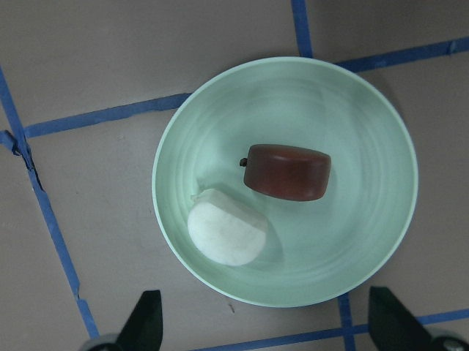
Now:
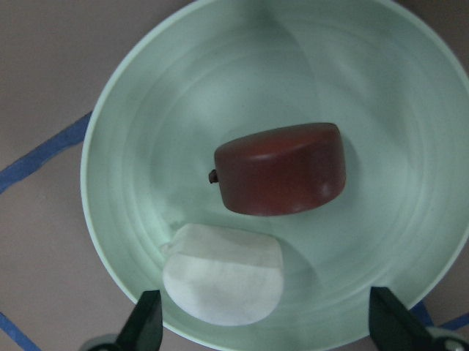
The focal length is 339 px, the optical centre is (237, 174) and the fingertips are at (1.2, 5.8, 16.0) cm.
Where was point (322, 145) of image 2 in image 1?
[319, 164]
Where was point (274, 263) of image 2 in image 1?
[263, 229]
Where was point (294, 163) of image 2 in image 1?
[299, 168]
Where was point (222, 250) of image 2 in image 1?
[233, 210]
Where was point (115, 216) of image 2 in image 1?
[168, 166]
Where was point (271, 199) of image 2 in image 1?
[278, 185]
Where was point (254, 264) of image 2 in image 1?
[251, 225]
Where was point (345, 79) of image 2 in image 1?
[345, 131]
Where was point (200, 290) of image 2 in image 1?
[211, 230]
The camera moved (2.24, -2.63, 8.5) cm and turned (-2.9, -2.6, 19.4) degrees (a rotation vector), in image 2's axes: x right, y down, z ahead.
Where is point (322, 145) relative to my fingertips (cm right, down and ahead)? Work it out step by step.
Same point in image 1: (319, 164)
Lens distortion: small
Corrected for the turn = (319, 164) rotated by (2.9, 2.6, -19.4) degrees = (325, 117)
Parallax in y = 117 - 145 = -28 px
Pixels from centre = 117 - 174 = -57 px
Depth = (focal length · move down - pixels from centre · move ahead) / parallax = (339 · (-2.63) - (-57) · 8.5) / (-28) = (-891.57 - (-484.5)) / (-28) = -407.07 / (-28) = 14.5 cm
Right of the camera = (x - centre x) · depth / focal length = (322 - 237) · 14.5 / 339 = 3.6 cm
Down from the camera = (y - centre y) · depth / focal length = (145 - 174) · 14.5 / 339 = -1.2 cm
Offset = (right, down, depth) - fingertips = (3.6, -1.2, 14.5) - (1.2, 5.8, 16.0) = (2.4, -7.0, -1.5) cm
If I closed now, would that point be between the fingertips? no
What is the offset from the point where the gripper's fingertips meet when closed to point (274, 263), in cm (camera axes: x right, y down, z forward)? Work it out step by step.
Same point in image 1: (263, 229)
Lens distortion: small
Corrected for the turn = (263, 229) rotated by (2.9, 2.6, -19.4) degrees = (292, 198)
Parallax in y = 198 - 263 = -65 px
Pixels from centre = 198 - 174 = 24 px
Depth = (focal length · move down - pixels from centre · move ahead) / parallax = (339 · (-2.63) - 24 · 8.5) / (-65) = (-891.57 - 204) / (-65) = -1095.57 / (-65) = 16.9 cm
Right of the camera = (x - centre x) · depth / focal length = (274 - 237) · 16.9 / 339 = 1.8 cm
Down from the camera = (y - centre y) · depth / focal length = (263 - 174) · 16.9 / 339 = 4.4 cm
Offset = (right, down, depth) - fingertips = (1.8, 4.4, 16.9) - (1.2, 5.8, 16.0) = (0.6, -1.4, 0.9) cm
If I closed now, would that point be between the fingertips? maybe
